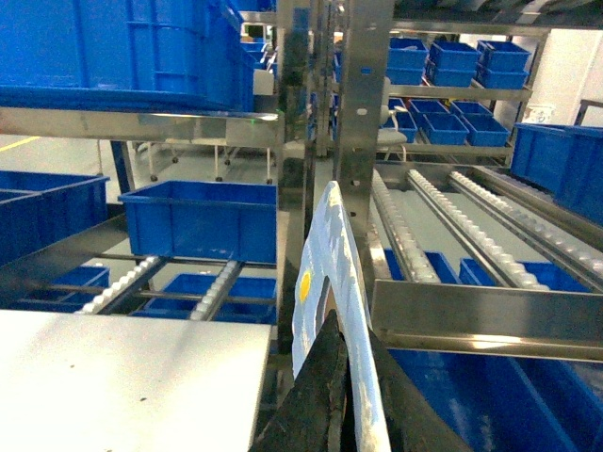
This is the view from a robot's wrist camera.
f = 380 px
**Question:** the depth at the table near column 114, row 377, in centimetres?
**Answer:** about 52.4 centimetres

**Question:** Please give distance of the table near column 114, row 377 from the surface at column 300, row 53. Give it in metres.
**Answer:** about 0.493 metres

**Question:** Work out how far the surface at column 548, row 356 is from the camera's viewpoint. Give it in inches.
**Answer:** about 20.4 inches

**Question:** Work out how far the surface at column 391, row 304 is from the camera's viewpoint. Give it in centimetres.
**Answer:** about 47.9 centimetres

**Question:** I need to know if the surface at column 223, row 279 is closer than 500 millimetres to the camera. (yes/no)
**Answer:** no

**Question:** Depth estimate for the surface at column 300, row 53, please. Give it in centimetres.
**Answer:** about 43.3 centimetres

